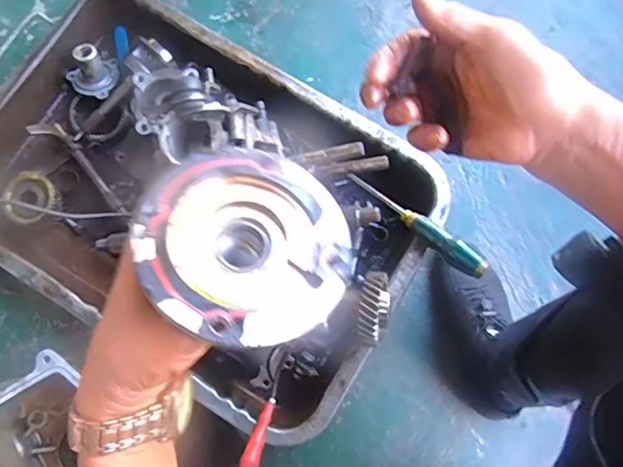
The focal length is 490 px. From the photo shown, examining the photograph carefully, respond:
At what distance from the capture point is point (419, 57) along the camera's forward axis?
0.322 metres

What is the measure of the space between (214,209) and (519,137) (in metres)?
0.191

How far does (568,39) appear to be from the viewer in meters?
0.887

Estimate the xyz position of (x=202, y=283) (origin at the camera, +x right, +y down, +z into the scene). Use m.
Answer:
(-0.058, 0.026, 0.251)

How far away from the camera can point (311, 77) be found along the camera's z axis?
821 mm

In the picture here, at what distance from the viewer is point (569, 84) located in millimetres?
294

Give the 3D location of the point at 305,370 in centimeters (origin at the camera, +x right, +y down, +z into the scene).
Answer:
(-1.2, 19.4, 69.9)

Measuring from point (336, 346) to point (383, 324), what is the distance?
16.5cm

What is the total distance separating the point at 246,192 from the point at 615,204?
21.8 cm

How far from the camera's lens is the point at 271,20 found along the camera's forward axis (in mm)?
818

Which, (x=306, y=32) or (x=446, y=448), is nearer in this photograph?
(x=446, y=448)

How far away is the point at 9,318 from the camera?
69.8 cm

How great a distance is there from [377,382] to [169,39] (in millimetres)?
643

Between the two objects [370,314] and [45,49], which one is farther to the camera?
[45,49]

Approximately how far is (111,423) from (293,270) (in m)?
0.127

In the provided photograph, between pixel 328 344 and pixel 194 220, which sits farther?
pixel 328 344

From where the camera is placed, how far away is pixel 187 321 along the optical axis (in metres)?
0.230

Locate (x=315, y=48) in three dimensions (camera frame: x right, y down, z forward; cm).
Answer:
(0.3, -31.6, 82.9)

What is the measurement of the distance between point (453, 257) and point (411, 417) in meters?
0.265

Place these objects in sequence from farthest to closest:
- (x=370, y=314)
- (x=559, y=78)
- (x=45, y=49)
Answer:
(x=45, y=49), (x=370, y=314), (x=559, y=78)

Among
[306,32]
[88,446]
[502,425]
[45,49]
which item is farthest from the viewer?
[306,32]

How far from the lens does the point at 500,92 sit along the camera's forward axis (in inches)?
11.70

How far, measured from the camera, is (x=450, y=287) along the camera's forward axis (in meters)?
0.741
